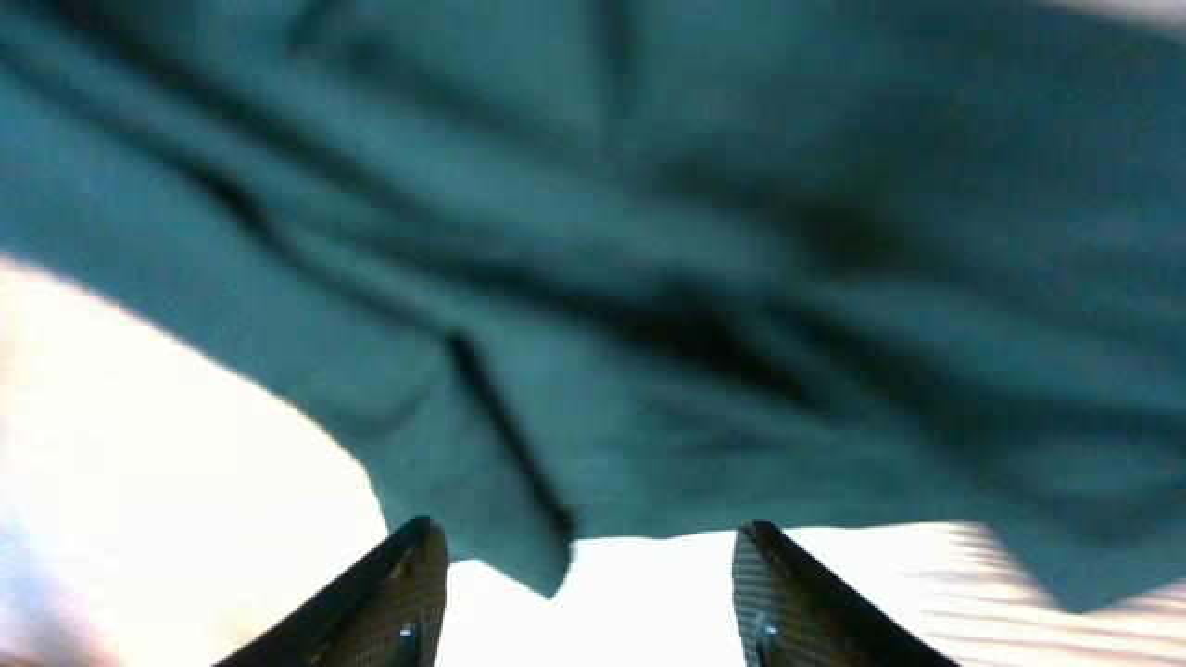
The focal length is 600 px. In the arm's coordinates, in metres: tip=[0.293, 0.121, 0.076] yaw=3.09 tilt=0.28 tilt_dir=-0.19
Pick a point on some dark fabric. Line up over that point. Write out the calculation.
Dark fabric: pixel (681, 267)
Spot straight below the gripper: (670, 345)
Gap right in the picture ≈ 0.002 m
Gap up in the picture ≈ 0.023 m
Picture right, in the arm's axes = (cos(yaw), sin(yaw)) = (cos(3.09), sin(3.09)) = (-0.999, 0.052)
Picture up, in the arm's axes = (-sin(yaw), cos(yaw)) = (-0.052, -0.999)
Move = gap right * picture right + gap up * picture up = 0.002 * (-0.999, 0.052) + 0.023 * (-0.052, -0.999) = (-0.003, -0.023) m
Goal = tip + move = (0.293, 0.121) + (-0.003, -0.023) = (0.290, 0.098) m
Length of the move = sqrt((-0.003)^2 + (-0.023)^2) = 0.023 m
Already lined up (within 0.02 m)? 0.023 >= 0.02, so no
